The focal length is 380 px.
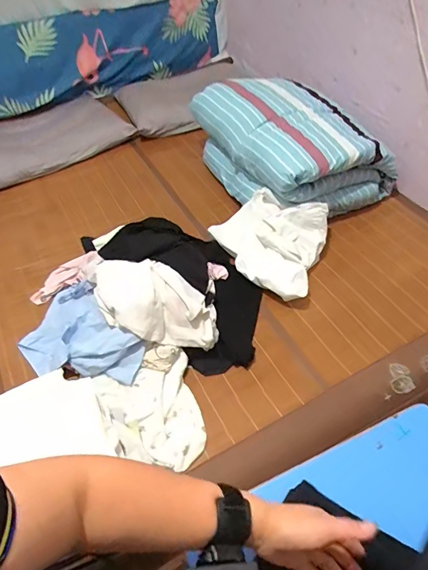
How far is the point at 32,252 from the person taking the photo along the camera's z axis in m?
1.283

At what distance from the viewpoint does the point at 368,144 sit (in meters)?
1.224

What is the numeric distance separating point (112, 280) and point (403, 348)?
0.794m

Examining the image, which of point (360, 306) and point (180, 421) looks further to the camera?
point (360, 306)

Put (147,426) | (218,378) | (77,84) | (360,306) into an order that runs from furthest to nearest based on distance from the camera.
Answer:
(77,84) > (360,306) > (218,378) > (147,426)

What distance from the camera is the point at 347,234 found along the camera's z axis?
52.15 inches

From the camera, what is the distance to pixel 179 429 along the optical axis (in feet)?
2.968

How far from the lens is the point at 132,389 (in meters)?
0.943

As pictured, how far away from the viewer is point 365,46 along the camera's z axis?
4.546ft

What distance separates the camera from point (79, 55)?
70.05 inches

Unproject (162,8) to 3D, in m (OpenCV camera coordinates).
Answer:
(-0.246, -1.328, 1.842)

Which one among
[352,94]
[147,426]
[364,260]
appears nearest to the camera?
[147,426]

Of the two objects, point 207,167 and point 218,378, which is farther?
point 207,167

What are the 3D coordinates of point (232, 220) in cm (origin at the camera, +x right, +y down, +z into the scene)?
(6.1, -21.6, 129.0)

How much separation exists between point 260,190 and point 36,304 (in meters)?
0.798

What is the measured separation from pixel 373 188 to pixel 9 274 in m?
1.293

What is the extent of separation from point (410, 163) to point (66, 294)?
126.2 cm

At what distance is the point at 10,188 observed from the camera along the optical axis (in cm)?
157.7

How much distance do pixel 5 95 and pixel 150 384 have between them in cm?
154.6

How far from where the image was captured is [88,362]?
3.194 ft

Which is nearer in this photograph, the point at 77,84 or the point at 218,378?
the point at 218,378

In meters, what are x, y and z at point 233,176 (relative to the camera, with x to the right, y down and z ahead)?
(0.071, -0.404, 1.420)

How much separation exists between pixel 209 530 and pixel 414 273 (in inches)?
42.55
